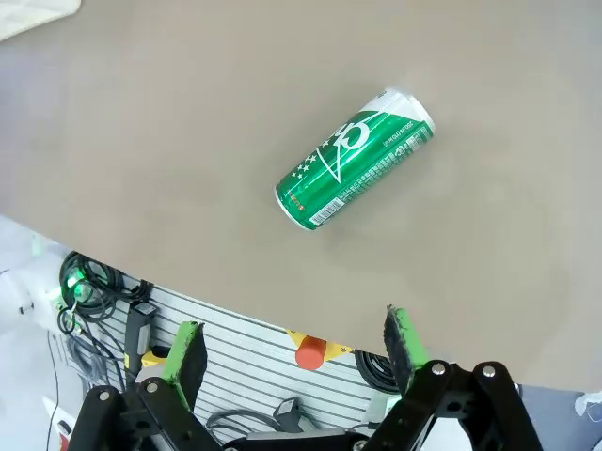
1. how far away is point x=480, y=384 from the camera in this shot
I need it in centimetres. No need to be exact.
Approximately 9 centimetres.
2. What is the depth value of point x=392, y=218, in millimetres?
It's about 306 millimetres away.
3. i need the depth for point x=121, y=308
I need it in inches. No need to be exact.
Point x=121, y=308 sits about 24 inches away.
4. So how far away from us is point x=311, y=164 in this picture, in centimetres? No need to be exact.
Close to 27 centimetres.
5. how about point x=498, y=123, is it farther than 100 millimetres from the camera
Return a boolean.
True
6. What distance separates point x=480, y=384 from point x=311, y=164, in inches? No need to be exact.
That's roughly 9 inches.
